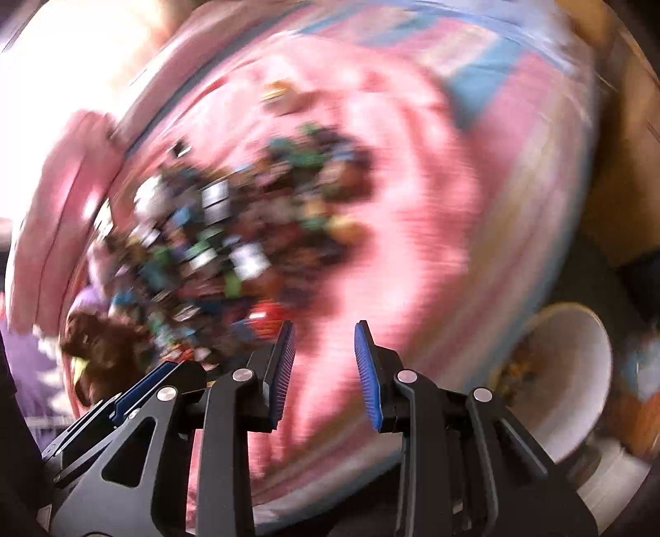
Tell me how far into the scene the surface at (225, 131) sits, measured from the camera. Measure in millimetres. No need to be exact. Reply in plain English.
Close to 401 mm.

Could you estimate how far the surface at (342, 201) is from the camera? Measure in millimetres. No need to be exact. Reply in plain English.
274 mm or so.

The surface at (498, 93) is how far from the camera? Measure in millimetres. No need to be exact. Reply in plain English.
Somewhere near 244 mm.

